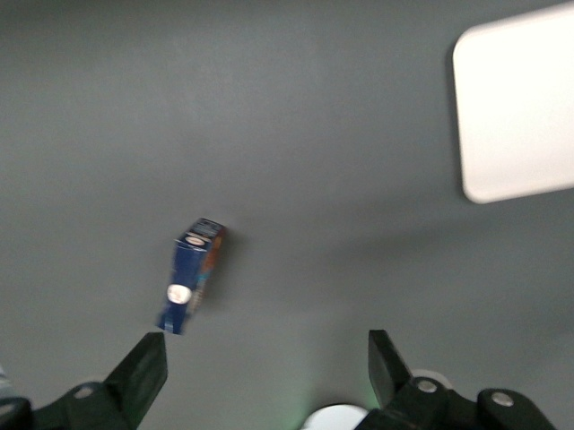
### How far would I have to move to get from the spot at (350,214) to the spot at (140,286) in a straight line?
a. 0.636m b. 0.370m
b

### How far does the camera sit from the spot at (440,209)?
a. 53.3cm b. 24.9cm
a

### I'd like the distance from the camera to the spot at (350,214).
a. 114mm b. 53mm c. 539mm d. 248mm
c

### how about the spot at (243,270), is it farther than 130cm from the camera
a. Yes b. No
b

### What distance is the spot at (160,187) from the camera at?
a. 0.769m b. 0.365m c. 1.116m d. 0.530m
d

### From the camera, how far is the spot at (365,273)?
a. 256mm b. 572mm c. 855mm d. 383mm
b

